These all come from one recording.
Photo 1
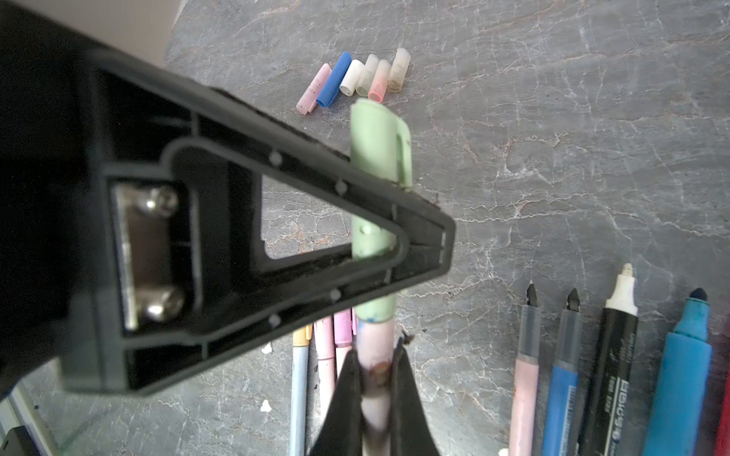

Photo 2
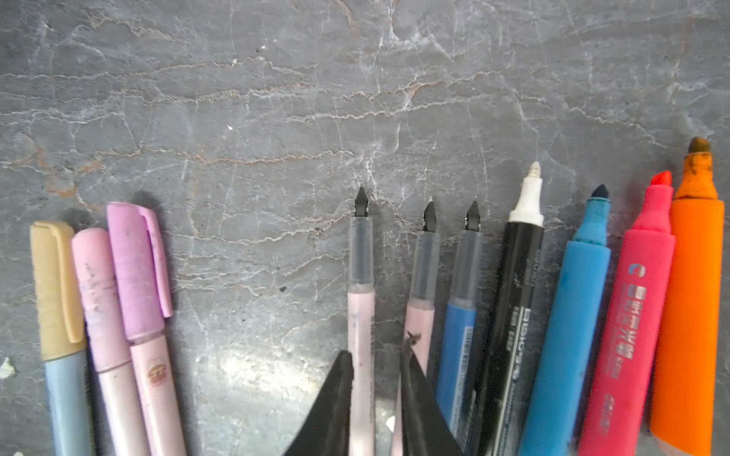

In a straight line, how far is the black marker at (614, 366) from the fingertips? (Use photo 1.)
5.2 inches from the fingertips.
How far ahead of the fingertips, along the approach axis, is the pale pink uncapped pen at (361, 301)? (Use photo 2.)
Approximately 0.9 inches.
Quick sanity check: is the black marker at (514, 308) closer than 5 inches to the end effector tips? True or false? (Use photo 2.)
true
